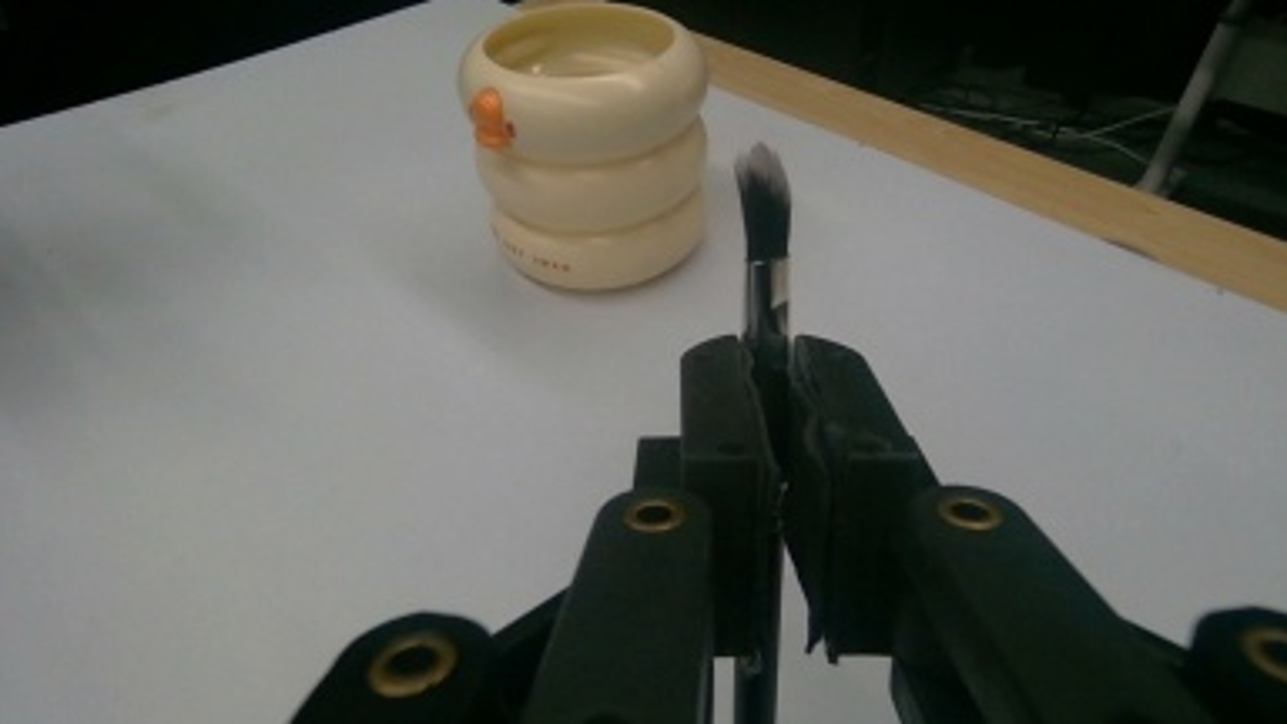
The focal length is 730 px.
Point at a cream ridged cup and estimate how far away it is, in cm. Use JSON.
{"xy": [611, 189], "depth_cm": 29.5}
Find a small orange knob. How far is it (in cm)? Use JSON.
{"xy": [494, 132], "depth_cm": 27.6}
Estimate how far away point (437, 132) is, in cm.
44.2
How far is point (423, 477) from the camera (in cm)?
26.2
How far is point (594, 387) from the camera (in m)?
0.293
